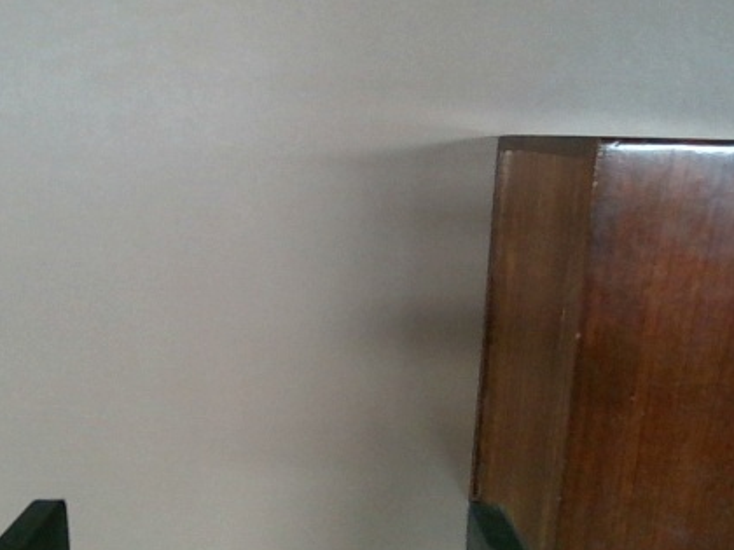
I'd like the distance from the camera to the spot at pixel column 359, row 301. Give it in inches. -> 24.2 inches.
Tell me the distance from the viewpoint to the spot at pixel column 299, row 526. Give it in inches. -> 25.9 inches.
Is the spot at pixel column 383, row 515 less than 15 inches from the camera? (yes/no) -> No.
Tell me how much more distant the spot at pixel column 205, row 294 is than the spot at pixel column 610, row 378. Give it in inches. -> 7.5 inches.
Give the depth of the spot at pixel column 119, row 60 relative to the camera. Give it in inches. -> 22.0 inches.
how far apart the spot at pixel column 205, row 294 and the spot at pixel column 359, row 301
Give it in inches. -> 5.5 inches.
